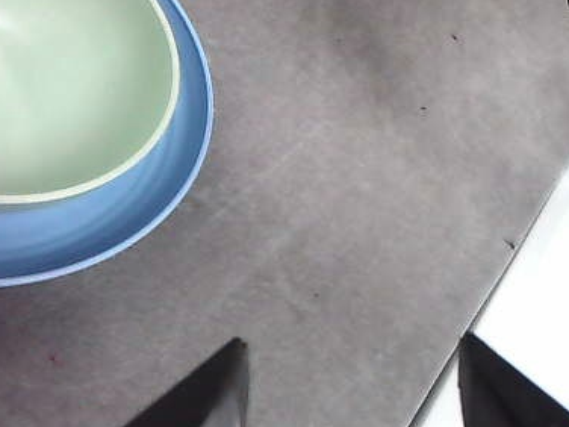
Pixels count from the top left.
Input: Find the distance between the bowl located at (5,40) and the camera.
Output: 30.3 cm.
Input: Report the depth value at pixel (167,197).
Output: 28.6 cm.
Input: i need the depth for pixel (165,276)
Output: 32.9 cm.
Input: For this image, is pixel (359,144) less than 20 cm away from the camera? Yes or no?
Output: No.
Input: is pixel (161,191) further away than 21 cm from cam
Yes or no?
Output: Yes.
